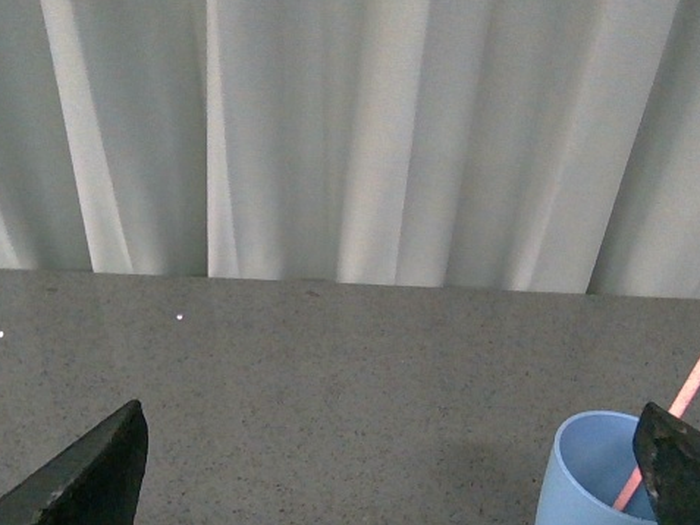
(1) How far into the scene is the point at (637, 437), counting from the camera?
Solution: Depth: 10 centimeters.
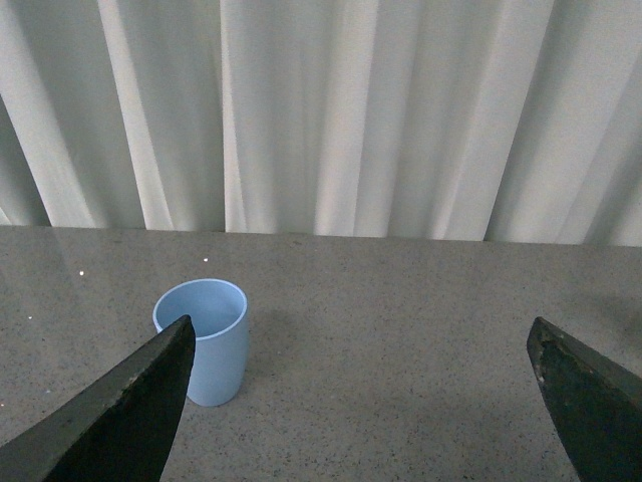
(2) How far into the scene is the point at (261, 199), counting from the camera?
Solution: Depth: 63 centimeters.
